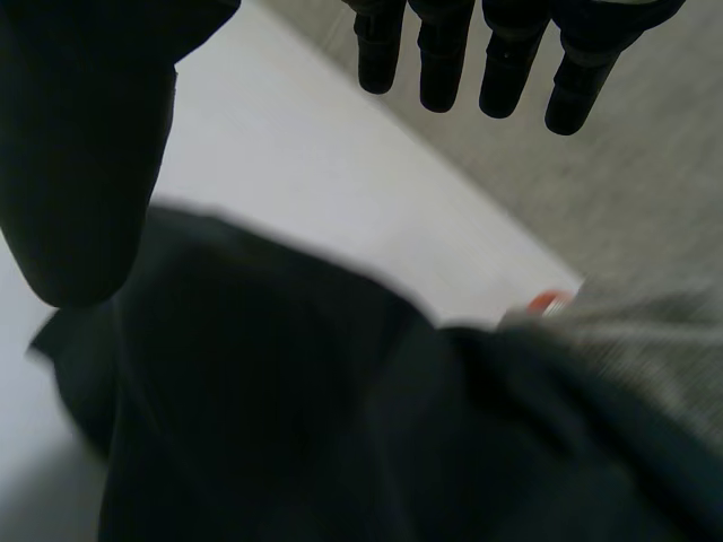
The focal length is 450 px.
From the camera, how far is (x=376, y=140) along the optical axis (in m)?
0.602

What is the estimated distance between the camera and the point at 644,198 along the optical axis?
61.1 cm

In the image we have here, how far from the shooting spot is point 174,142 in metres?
0.376

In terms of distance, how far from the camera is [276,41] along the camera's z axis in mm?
641

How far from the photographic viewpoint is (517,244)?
64.6cm

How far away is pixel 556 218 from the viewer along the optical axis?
26.51 inches

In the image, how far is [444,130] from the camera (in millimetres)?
687

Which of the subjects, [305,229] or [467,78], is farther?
[467,78]

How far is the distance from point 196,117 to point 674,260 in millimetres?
650

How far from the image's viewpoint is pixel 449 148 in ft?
2.284

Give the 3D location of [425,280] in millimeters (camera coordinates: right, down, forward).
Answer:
(69, 13, 452)

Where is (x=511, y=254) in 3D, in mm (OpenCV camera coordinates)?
(210, -17, 608)

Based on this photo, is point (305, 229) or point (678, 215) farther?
point (678, 215)

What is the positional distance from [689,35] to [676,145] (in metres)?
0.127

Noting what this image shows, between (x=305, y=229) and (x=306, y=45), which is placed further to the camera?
(x=306, y=45)

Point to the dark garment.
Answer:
(282, 407)

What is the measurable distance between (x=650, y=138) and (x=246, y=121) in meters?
0.512

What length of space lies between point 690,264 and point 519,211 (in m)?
0.243
